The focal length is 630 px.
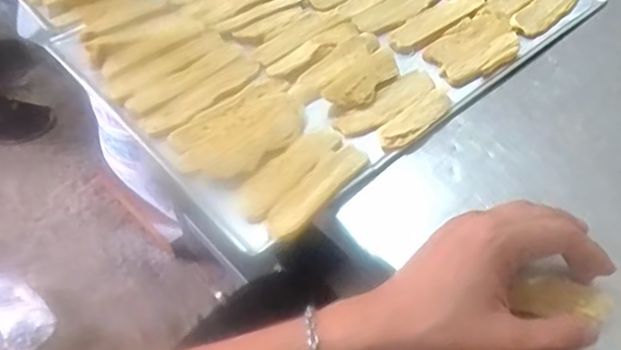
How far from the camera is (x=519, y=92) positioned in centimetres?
52.6

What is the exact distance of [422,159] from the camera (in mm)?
489

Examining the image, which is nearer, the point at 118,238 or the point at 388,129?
the point at 388,129

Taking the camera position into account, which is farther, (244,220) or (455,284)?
(244,220)

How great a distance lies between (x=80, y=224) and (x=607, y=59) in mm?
1177

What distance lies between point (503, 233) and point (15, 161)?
1.415 meters

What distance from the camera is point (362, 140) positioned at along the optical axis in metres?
0.500

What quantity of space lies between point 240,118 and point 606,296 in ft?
0.990

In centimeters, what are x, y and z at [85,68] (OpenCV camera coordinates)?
(-20.1, -9.6, 56.8)

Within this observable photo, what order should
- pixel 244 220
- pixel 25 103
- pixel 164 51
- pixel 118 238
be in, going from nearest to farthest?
pixel 244 220 < pixel 164 51 < pixel 118 238 < pixel 25 103

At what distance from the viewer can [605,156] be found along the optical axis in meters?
0.482

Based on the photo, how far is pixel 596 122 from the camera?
50.1cm

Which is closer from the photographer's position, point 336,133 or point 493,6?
point 336,133

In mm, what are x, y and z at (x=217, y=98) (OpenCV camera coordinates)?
(-78, -65, 531)

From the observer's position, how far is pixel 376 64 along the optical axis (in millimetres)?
543

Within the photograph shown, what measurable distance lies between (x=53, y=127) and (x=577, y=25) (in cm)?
129.9

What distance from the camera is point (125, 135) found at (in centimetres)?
124.1

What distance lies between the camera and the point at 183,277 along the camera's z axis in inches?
52.17

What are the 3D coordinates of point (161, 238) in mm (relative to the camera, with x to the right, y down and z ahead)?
(-305, 127, 1324)

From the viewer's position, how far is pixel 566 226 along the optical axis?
0.375m

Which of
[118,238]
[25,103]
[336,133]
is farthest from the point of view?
[25,103]

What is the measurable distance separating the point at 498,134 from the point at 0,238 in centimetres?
122.2

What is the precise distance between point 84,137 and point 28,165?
138 mm
